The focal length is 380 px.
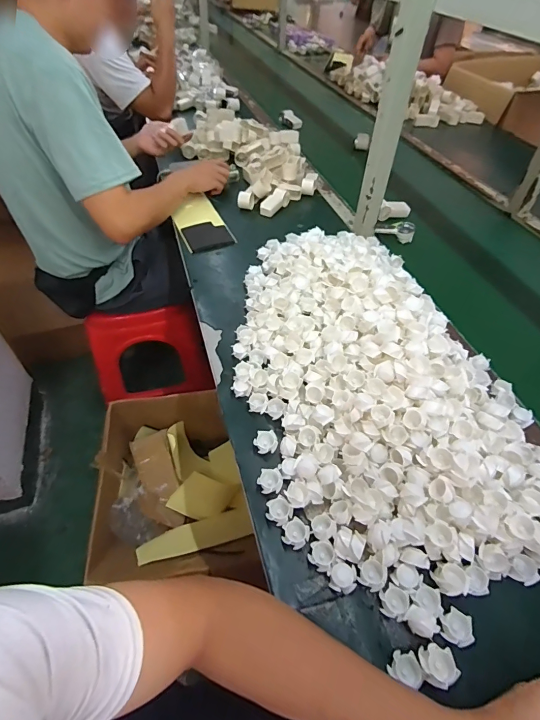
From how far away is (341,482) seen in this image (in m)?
0.48

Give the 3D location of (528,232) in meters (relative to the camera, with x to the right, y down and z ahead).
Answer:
(0.633, -0.312, 0.933)

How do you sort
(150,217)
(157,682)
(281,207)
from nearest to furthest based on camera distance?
(157,682) → (150,217) → (281,207)

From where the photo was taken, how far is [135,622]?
29.1 cm

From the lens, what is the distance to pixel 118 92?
4.163 ft

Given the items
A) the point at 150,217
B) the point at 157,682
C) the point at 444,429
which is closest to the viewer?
the point at 157,682

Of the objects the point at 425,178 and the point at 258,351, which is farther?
the point at 425,178

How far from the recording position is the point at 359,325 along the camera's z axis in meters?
0.58

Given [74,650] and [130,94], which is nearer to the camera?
[74,650]

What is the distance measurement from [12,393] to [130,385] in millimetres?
520

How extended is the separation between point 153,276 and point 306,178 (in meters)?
0.49

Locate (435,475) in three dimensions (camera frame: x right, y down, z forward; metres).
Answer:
(0.198, 0.138, 0.456)

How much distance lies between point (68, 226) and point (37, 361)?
2.574 ft

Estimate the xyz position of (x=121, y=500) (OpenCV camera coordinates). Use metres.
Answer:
(-0.359, 0.341, 0.923)

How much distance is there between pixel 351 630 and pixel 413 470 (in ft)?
0.61

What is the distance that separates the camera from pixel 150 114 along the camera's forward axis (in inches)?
52.75

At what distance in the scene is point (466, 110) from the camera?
3.136 feet

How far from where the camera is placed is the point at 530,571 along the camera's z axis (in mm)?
423

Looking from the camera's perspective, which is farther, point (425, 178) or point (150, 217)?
point (425, 178)

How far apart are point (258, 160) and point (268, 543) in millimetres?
1003

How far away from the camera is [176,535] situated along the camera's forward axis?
0.89 metres

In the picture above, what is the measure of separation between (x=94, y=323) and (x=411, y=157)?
3.334 feet

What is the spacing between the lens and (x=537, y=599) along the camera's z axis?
446mm
